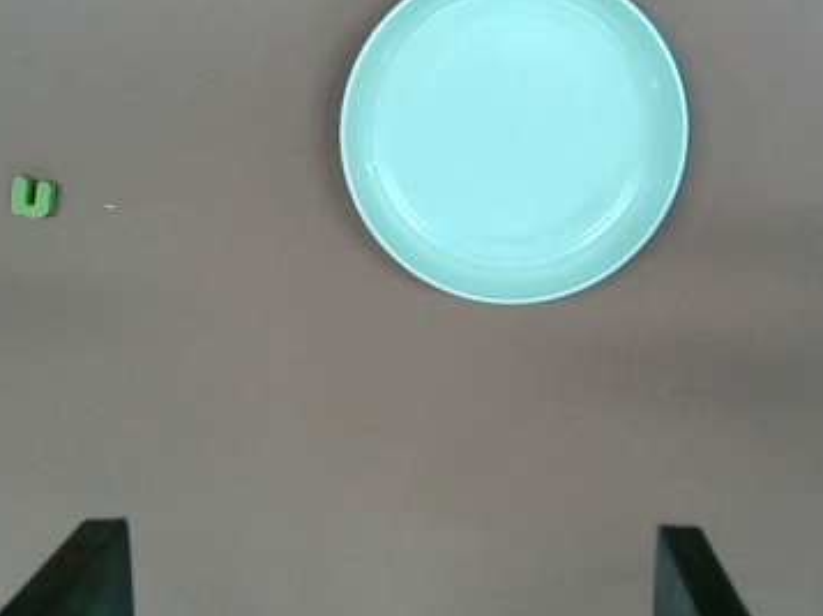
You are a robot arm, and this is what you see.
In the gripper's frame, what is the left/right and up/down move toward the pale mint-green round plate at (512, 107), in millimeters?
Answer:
Right 45 mm, up 84 mm.
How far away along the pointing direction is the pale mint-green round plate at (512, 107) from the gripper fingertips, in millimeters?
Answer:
373 mm.
